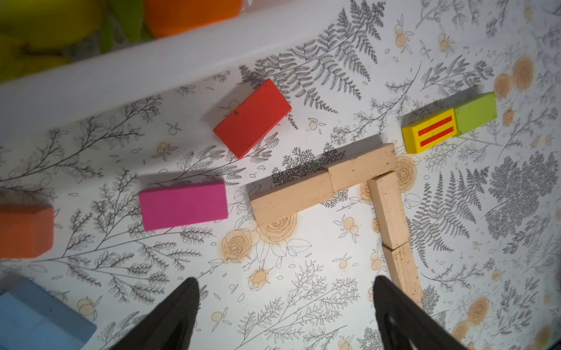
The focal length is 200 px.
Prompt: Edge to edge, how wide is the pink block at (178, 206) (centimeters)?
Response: 2.9 cm

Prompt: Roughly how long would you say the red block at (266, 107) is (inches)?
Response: 2.3 in

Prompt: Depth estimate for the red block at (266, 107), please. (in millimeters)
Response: 158 mm

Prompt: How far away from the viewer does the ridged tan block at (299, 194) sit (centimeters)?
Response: 17.3 cm

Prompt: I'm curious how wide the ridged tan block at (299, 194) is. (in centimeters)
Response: 2.6 cm

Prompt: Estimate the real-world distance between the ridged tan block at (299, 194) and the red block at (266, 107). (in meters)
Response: 0.074 m

